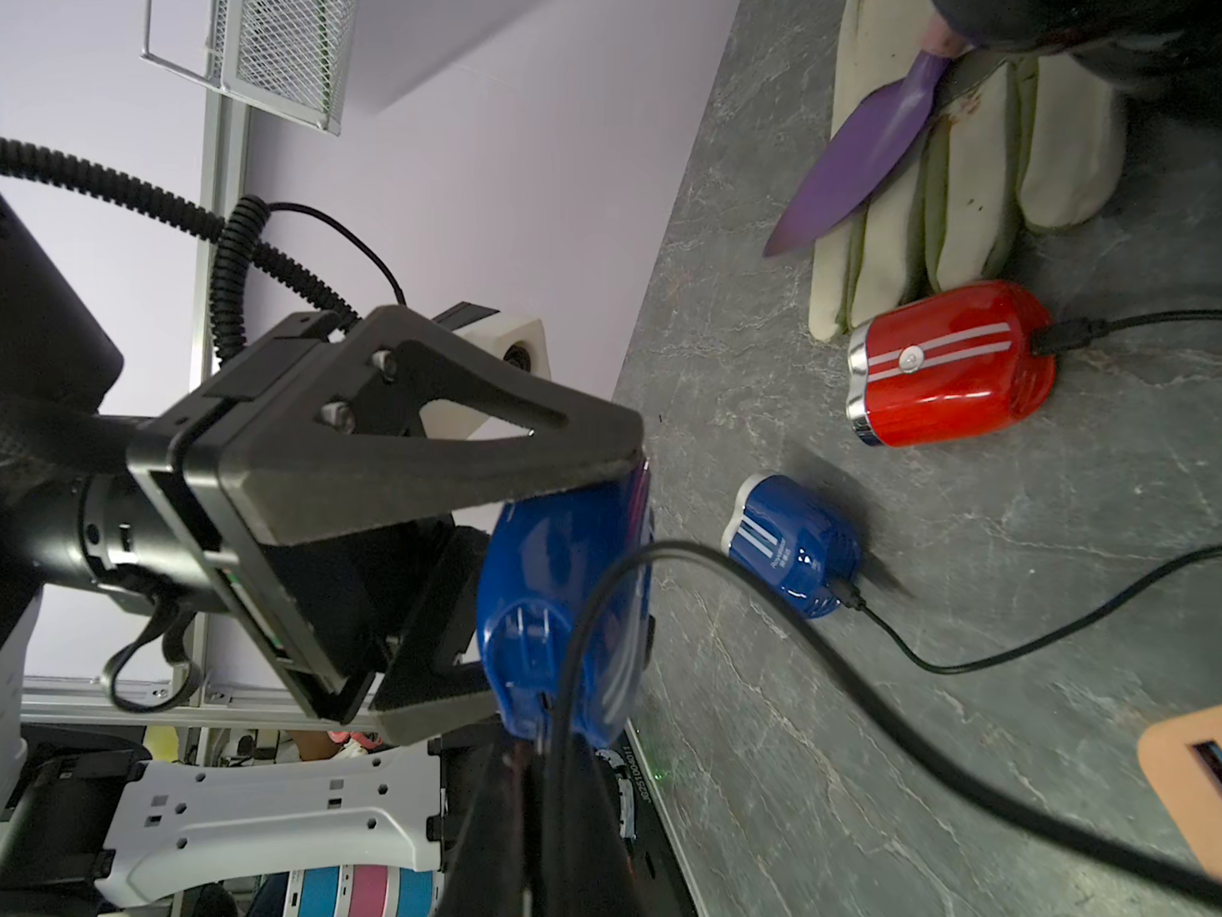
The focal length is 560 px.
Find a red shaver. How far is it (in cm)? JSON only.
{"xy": [946, 371], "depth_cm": 21.0}
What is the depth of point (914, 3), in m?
0.280
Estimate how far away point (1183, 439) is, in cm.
16.9
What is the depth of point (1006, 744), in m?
0.200
